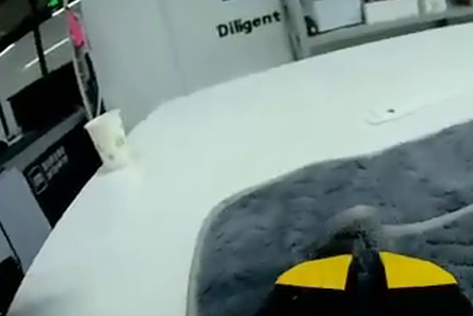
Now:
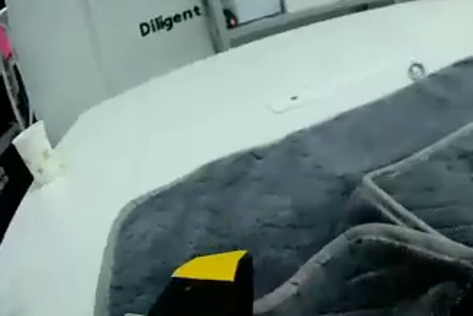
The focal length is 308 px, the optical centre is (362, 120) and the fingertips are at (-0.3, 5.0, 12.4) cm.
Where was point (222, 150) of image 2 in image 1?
[316, 155]
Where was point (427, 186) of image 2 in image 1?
out of view
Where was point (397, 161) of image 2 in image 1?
out of view
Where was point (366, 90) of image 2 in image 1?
[463, 108]
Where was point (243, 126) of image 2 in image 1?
[334, 133]
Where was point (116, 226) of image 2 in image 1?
[206, 226]
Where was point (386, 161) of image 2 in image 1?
out of view
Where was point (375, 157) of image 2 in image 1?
out of view
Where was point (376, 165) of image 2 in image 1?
out of view
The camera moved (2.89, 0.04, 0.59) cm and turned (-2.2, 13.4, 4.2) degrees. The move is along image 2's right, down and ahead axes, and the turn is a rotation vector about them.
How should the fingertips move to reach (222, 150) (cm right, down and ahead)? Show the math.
In image 1: (316, 155)
Lens distortion: too large to triangulate
Depth ~ 27.8 cm
Right of the camera ~ -13.7 cm
Down from the camera ~ 2.9 cm
Offset = (right, down, depth) - fingertips = (-13.7, 2.9, 27.8) - (-0.3, 5.0, 12.4) = (-13.4, -2.1, 15.4) cm
Between the fingers? no
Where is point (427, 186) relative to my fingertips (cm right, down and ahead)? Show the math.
In image 1: out of view, so can't triangulate
Depth ~ 18.5 cm
Right of the camera ~ 4.1 cm
Down from the camera ~ 4.1 cm
Offset = (right, down, depth) - fingertips = (4.1, 4.1, 18.5) - (-0.3, 5.0, 12.4) = (4.4, -0.9, 6.1) cm
Between the fingers? no
